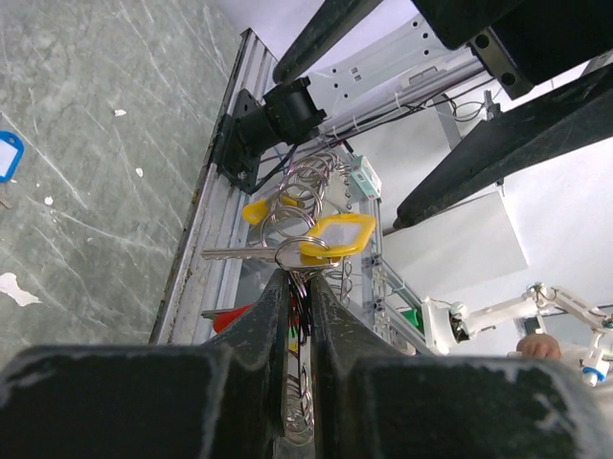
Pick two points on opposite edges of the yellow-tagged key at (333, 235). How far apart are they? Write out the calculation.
True span ≈ 2.1 cm
Endpoints: (308, 235), (371, 235)
Span in the image = 371 - 308 = 63 px
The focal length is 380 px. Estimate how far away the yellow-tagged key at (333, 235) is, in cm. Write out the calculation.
Distance = focal length · true span / span in the image = 380 · 2.1 / 63 = 12.7 cm
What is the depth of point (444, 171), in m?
0.14
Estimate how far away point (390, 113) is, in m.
0.84
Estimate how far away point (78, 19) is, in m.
0.41
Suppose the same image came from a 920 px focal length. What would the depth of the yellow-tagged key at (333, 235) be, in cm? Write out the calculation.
Distance = focal length · true span / span in the image = 920 · 2.1 / 63 = 30.7 cm
